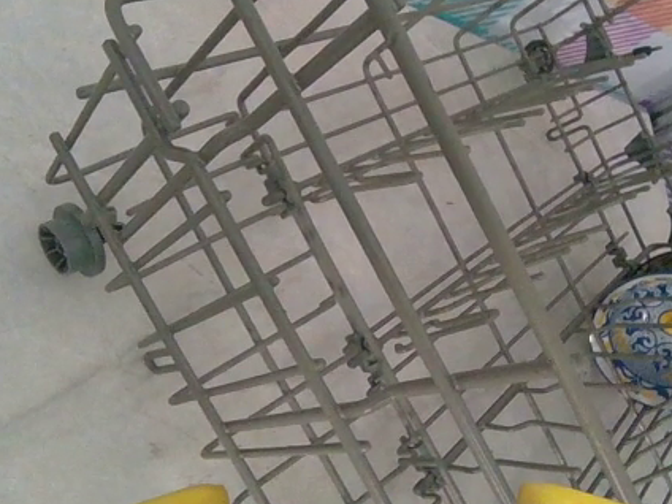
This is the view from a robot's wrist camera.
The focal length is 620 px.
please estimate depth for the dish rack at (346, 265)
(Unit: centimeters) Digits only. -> 41.7
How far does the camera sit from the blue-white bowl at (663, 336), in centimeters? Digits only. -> 51.6
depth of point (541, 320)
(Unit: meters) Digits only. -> 0.133
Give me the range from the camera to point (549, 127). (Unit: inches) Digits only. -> 24.0
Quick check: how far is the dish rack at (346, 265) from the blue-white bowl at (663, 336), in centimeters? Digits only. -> 29.8
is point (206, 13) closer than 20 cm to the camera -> No.
